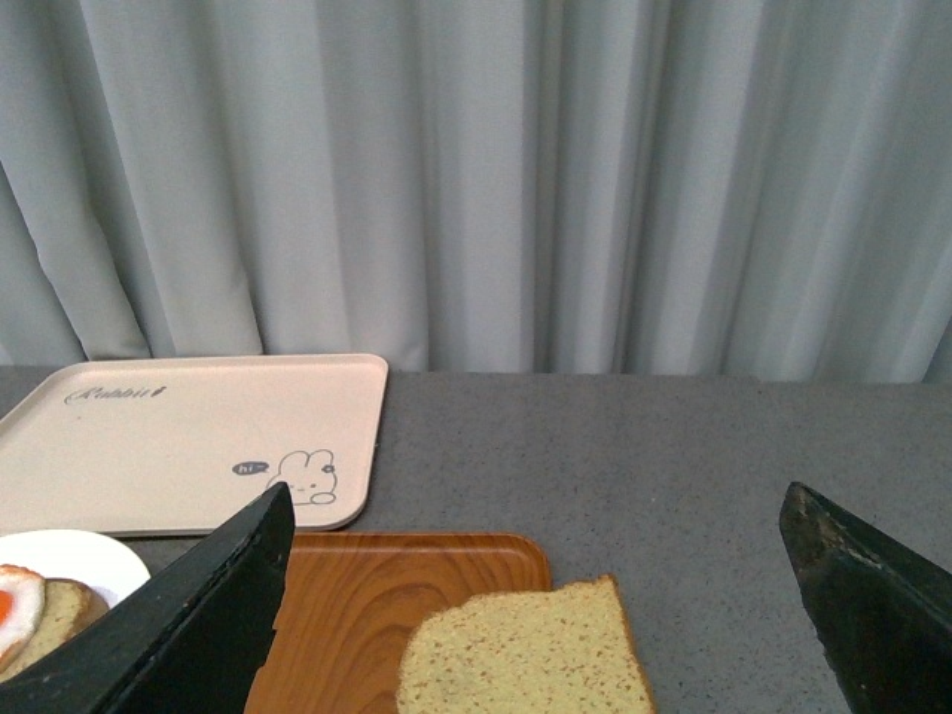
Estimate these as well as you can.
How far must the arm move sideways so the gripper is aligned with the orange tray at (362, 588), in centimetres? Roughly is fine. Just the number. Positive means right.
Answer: -9
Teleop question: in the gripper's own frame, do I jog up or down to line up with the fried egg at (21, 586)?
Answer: down
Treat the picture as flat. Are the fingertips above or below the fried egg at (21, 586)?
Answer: above
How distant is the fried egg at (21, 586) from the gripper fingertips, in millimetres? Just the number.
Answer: 422
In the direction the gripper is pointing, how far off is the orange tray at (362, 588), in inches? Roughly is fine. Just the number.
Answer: 8
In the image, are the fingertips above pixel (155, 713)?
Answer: yes
